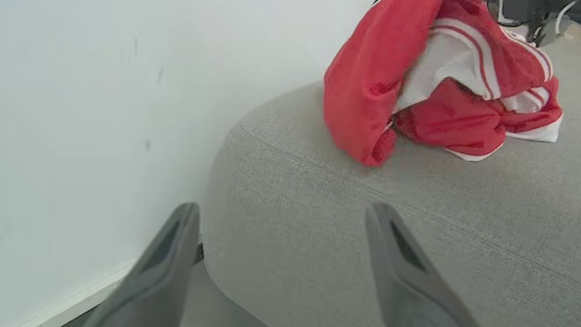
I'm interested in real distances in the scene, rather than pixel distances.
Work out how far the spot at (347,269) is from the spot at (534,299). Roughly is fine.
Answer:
6 in
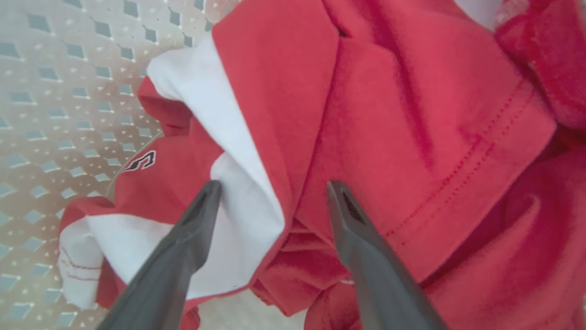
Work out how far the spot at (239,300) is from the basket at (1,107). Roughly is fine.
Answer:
6 in
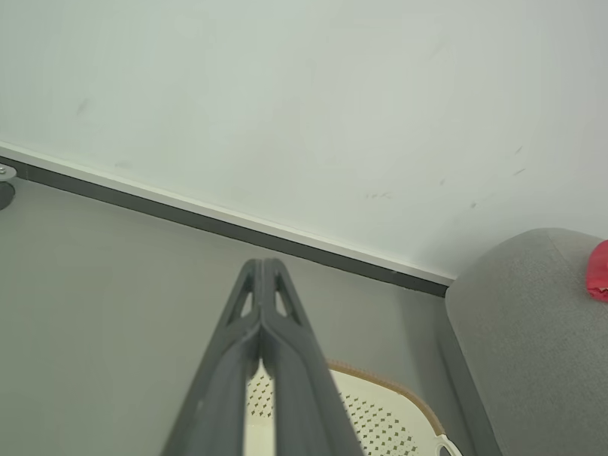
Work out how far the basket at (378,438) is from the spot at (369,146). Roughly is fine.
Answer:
18 in
